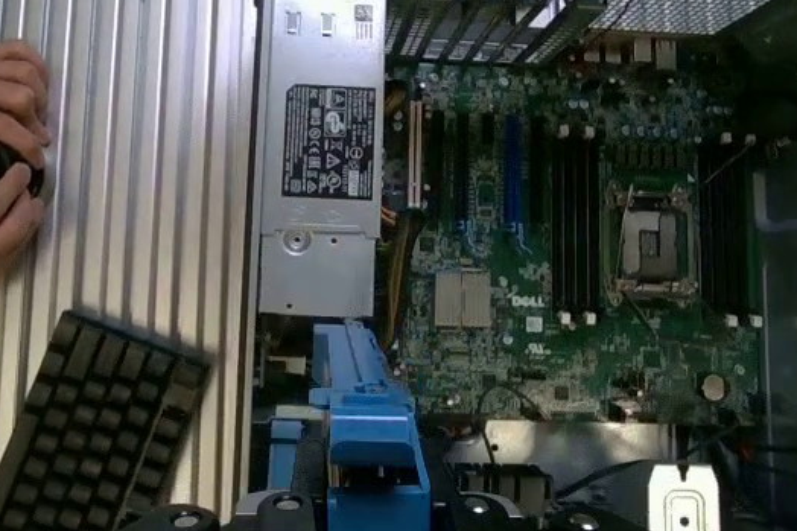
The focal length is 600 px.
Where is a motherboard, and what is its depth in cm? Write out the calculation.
Position in the image: (583, 286)
Edge pixels: (572, 64), (572, 419)
Span in the image = 419 - 64 = 355 px
True span ≈ 28.8 cm
Depth = focal length × true span / span in the image = 600 × 28.8 / 355 = 48.7 cm
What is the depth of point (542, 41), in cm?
44.5
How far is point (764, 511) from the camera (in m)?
0.451
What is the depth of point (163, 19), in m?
0.507
